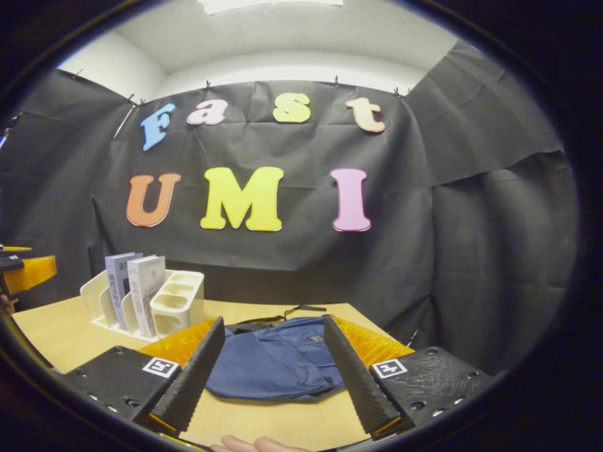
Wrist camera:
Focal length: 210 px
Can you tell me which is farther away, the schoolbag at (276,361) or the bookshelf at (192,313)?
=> bookshelf
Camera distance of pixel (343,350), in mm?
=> 94
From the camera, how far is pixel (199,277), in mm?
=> 543
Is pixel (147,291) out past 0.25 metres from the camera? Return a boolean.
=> True
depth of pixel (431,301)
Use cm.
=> 71.7
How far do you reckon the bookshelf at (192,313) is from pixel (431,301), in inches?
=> 37.3
